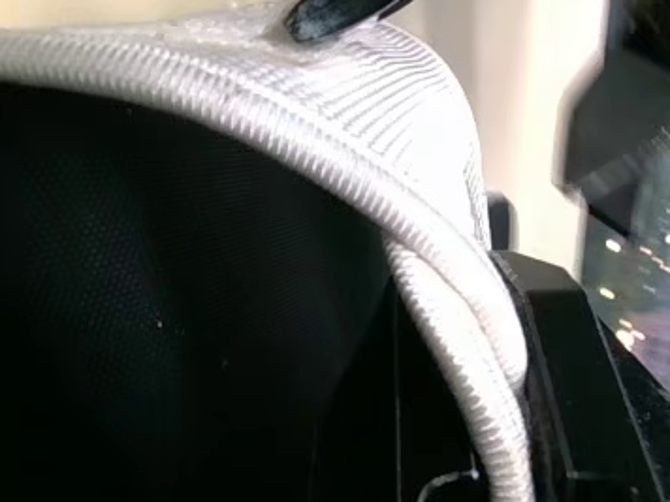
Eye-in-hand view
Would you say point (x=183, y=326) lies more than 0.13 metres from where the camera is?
no

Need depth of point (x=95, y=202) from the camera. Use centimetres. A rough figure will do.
~9 centimetres

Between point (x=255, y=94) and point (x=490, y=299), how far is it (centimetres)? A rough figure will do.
~3 centimetres

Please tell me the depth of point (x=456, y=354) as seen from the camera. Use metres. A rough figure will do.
~0.06 metres

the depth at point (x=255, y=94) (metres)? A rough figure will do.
~0.07 metres

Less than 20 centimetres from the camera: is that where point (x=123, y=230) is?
yes

